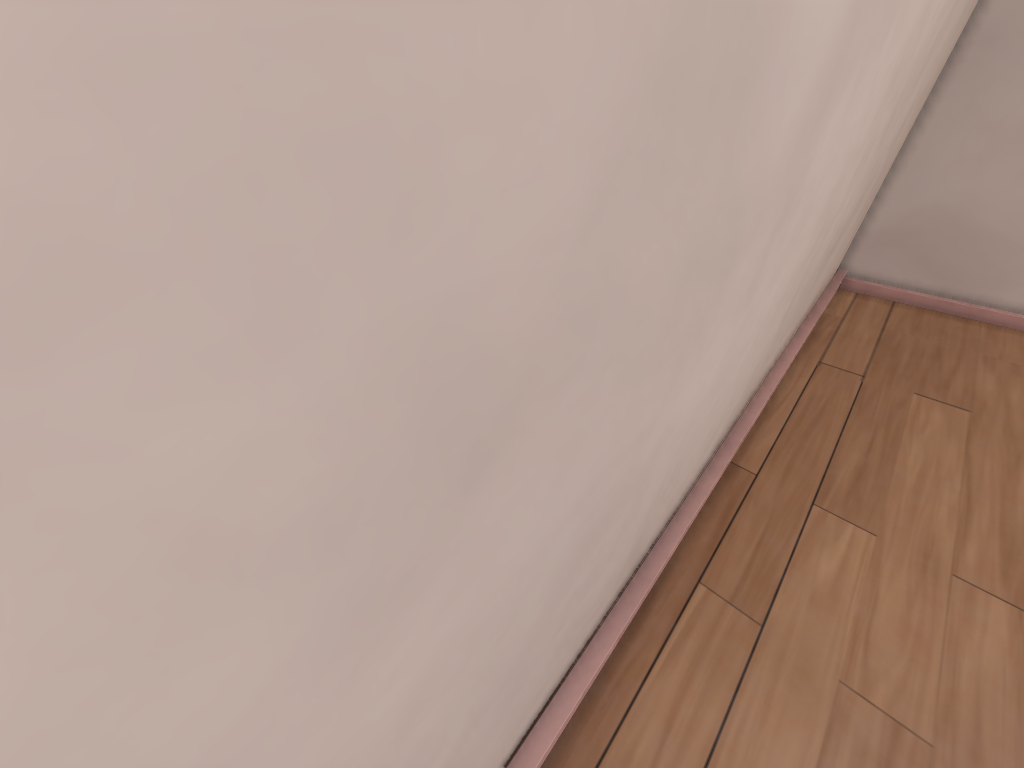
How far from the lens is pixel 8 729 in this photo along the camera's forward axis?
0.076 meters

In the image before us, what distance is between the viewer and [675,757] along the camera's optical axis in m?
0.641

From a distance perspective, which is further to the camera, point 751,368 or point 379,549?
point 751,368

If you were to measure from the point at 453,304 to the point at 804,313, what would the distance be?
1633mm

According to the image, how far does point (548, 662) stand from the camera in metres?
0.502

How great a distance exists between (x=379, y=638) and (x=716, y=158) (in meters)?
0.298

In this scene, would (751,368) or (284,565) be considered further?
(751,368)

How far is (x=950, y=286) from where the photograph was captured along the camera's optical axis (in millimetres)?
1498

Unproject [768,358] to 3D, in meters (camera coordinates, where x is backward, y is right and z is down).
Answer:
(-1.027, 0.697, -0.069)

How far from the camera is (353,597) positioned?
139 mm

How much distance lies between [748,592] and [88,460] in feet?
3.446

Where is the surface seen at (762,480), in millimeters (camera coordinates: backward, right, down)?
(-1018, 675, 260)

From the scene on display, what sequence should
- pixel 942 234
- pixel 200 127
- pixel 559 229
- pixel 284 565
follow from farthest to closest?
pixel 942 234 > pixel 559 229 > pixel 284 565 > pixel 200 127

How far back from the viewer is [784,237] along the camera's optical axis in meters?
0.461

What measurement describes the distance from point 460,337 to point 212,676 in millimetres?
120

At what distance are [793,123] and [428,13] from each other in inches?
13.45

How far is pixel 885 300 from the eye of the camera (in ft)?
5.298

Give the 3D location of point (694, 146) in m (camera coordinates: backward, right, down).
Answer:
(-0.187, 0.090, -0.117)

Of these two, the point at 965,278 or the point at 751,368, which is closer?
the point at 751,368

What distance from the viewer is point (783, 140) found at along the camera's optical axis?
11.47 inches

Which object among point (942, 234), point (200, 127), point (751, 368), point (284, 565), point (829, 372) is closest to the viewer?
point (200, 127)

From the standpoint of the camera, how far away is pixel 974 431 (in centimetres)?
108.7

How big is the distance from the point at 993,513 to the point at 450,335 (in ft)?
4.769
